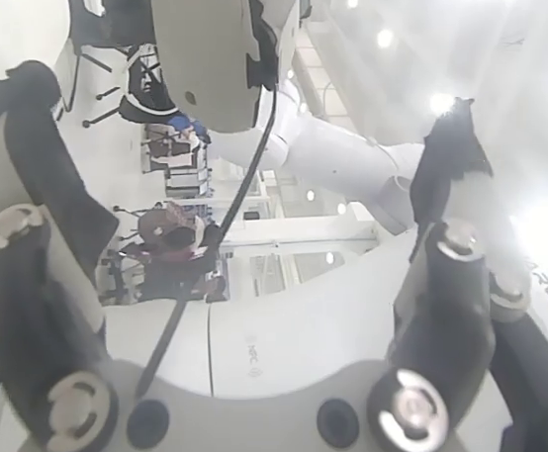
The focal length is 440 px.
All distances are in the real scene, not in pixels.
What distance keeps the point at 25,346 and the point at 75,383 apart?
0.042 feet

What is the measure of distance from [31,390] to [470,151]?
0.100 m

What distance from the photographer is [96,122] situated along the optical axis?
10.818ft

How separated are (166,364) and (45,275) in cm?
39.7

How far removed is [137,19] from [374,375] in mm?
143

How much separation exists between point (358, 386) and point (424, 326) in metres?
0.017

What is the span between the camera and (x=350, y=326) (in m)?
0.474

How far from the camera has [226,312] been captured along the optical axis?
20.02 inches

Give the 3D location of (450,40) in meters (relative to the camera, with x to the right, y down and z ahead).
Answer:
(2.070, -2.191, 4.856)

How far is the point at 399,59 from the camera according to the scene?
555.8 centimetres

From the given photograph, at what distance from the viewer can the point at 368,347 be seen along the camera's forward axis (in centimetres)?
45.7

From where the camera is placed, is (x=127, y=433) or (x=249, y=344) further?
(x=249, y=344)

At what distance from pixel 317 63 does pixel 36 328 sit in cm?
690.4

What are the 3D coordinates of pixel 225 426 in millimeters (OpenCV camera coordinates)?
(-7, 24, 66)

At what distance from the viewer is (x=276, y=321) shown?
49.1cm

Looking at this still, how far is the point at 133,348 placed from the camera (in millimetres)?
448

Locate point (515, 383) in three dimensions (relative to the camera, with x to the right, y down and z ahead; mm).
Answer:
(40, 24, 85)

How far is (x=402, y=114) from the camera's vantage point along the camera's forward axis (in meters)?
5.797

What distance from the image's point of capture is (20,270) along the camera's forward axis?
77 mm
